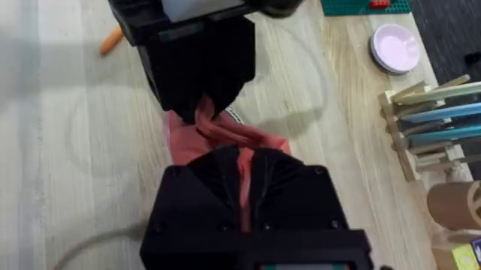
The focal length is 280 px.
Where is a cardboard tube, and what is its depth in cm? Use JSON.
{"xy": [455, 206], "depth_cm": 33.6}
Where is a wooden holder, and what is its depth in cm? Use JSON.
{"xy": [431, 123], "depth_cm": 33.1}
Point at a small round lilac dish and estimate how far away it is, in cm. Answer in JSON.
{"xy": [397, 46], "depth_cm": 42.1}
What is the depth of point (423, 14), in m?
1.695
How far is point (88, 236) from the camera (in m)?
0.278
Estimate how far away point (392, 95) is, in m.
0.385
